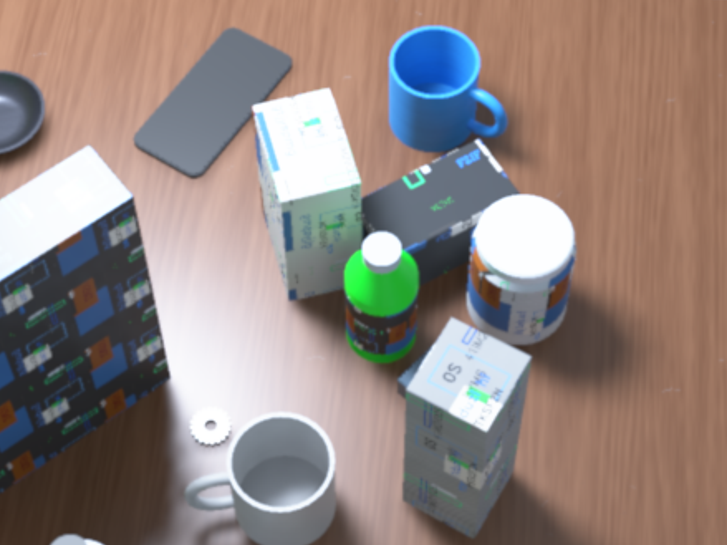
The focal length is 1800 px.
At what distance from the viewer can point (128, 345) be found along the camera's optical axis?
141.4 centimetres

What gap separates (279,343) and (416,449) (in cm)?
21.4

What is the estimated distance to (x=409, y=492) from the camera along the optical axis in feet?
4.69

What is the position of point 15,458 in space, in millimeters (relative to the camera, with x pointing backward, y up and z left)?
(-1427, -148, 277)

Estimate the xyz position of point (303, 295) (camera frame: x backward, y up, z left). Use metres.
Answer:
(-1.541, -0.020, 0.051)

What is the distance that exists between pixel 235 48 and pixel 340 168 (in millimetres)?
297

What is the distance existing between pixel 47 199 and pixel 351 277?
0.28 meters

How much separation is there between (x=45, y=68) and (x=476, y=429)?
0.63 metres

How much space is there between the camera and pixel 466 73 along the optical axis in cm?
161.5

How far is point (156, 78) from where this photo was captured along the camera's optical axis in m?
1.66

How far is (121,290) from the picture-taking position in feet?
4.42

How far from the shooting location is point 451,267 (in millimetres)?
1554

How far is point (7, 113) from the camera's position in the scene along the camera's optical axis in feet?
5.38

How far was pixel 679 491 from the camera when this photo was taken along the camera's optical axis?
4.775ft

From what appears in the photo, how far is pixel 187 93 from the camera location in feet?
5.39

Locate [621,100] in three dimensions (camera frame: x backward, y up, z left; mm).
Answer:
(-1648, 157, -234)
